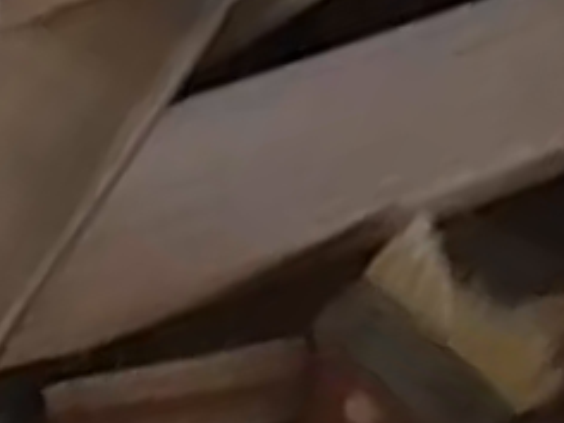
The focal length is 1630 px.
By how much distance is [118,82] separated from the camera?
1.993ft

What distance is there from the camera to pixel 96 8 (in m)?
0.623

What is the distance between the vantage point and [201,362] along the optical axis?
0.599m

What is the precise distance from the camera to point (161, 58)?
61.4 cm

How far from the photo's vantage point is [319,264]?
620mm

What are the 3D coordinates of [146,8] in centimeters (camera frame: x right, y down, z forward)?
(-5.2, -7.8, 62.6)

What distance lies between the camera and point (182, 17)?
625 mm

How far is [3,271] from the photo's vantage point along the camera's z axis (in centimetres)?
56.0

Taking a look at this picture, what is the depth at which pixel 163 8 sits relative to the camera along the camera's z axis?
62.7 cm

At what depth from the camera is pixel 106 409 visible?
58.8 centimetres

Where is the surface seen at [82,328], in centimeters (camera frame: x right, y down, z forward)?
(-7.2, 4.3, 59.2)

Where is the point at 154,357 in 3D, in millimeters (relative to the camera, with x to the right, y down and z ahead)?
(-47, 53, 600)
